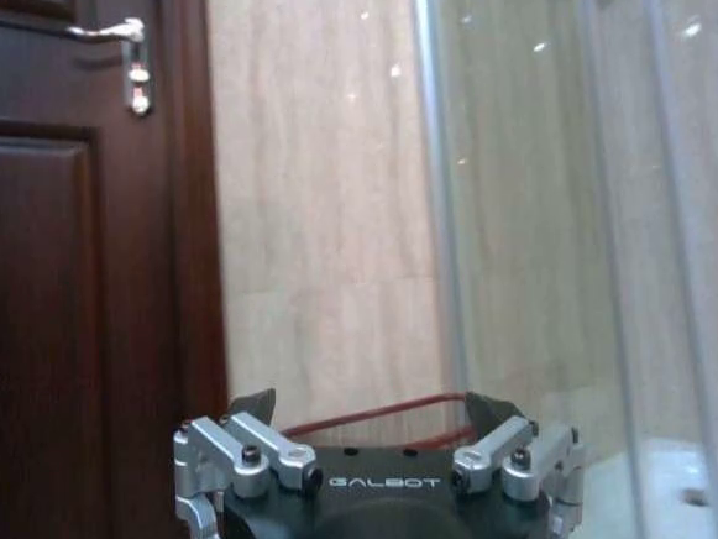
Compute the depth of the point at (417, 228) in camera coordinates. Give it in centimetres. -> 98.5
Depth estimate for the point at (129, 493), please. Give it in centimetres. -> 74.9
Is the point at (24, 45) less than 30 cm away from where the picture was taken? -> Nope.
From the camera, how far is the point at (47, 487)? Give it in centimetres. -> 69.6
depth from camera for the point at (303, 267)
Give it in centimetres. -> 84.3
please estimate depth for the point at (619, 231)
Give it in centimetres. -> 66.5
